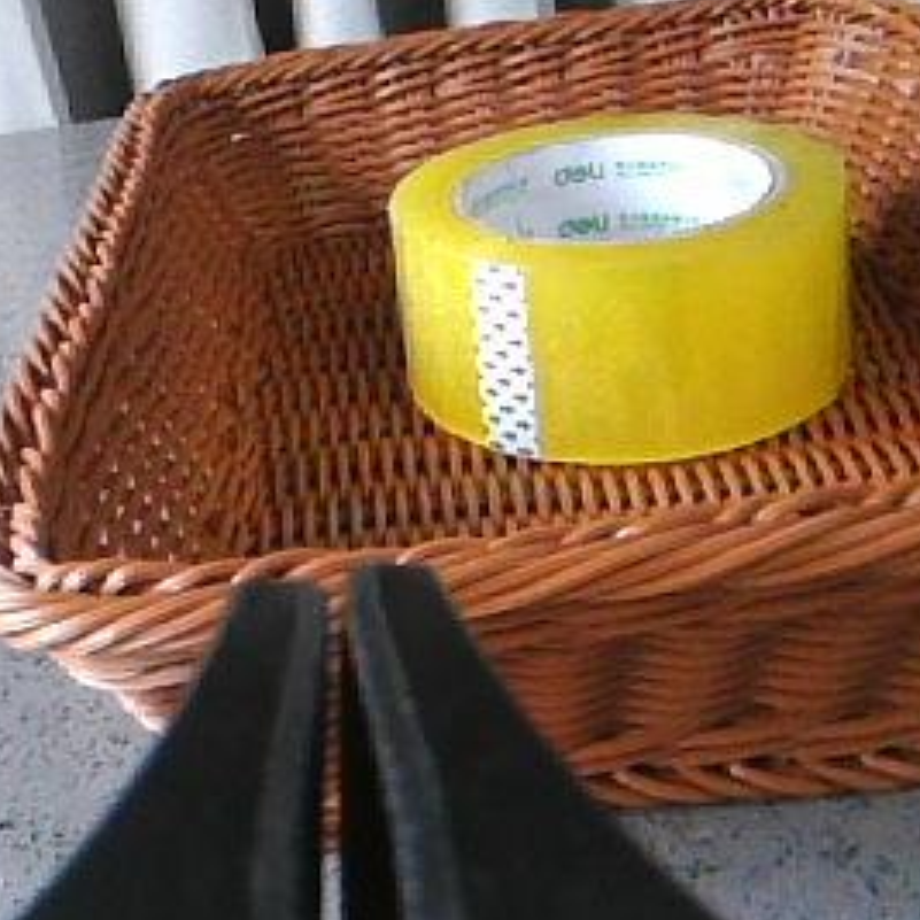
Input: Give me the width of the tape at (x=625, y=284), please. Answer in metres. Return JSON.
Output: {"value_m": 0.105}
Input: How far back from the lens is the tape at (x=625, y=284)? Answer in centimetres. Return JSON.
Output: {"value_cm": 37.2}
